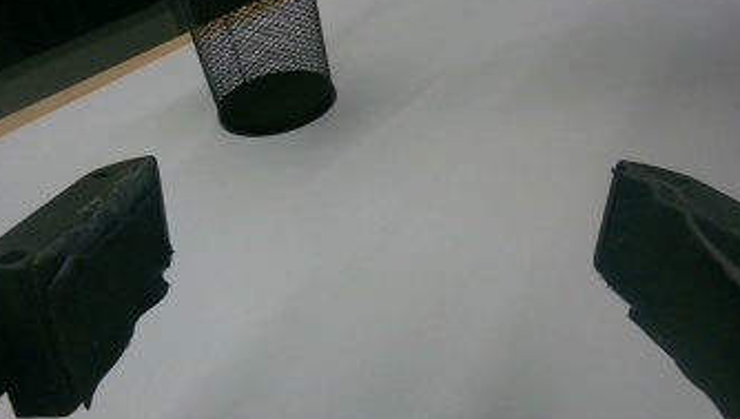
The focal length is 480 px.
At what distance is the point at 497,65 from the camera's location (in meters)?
0.342

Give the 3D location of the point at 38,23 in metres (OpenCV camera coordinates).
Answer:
(-1.067, -0.599, 1.475)

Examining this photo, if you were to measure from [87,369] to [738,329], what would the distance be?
3.66 inches

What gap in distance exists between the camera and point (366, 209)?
0.785ft

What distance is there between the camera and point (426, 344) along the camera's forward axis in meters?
0.175

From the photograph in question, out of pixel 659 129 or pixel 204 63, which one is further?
pixel 204 63

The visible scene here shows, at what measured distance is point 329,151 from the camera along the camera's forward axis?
0.284 meters

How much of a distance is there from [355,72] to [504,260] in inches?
8.48

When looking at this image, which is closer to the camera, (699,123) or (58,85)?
(699,123)

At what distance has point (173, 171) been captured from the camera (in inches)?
11.37

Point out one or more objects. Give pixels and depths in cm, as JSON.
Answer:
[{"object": "cup", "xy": [260, 34], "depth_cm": 26.9}]

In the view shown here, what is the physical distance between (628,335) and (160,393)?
0.166 metres

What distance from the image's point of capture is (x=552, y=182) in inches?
9.33

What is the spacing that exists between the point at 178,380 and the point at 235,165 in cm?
14.3

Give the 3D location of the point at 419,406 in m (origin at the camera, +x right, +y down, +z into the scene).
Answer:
(0.016, 0.064, 0.157)

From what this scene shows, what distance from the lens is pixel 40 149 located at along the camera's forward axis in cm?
33.5

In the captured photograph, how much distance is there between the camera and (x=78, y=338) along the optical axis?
69 mm
